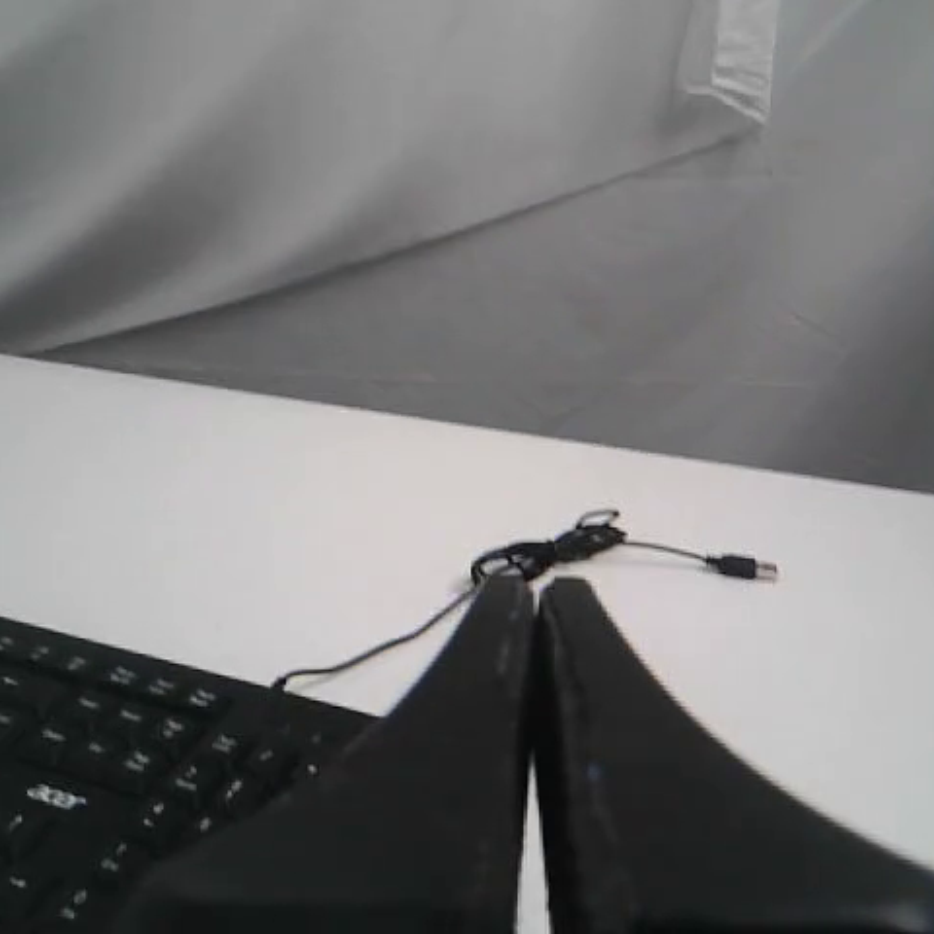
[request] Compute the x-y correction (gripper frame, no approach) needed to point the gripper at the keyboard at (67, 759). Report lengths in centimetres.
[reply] Left: 16.6 cm, down: 16.4 cm
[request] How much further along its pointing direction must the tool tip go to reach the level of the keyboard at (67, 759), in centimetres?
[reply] 19.1 cm
